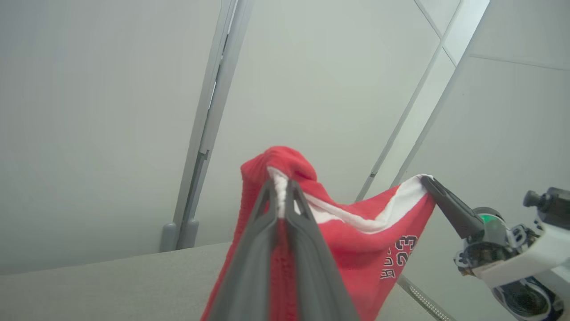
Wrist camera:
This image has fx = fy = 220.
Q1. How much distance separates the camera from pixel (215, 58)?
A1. Roughly 470 mm

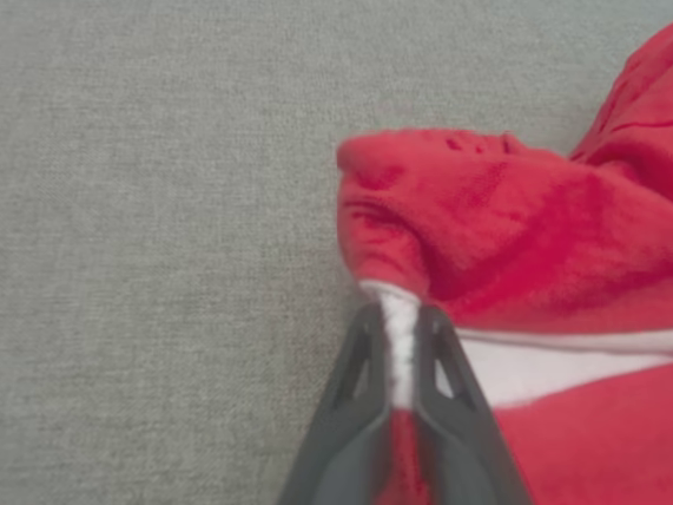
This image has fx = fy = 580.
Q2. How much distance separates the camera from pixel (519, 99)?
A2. Roughly 198 mm

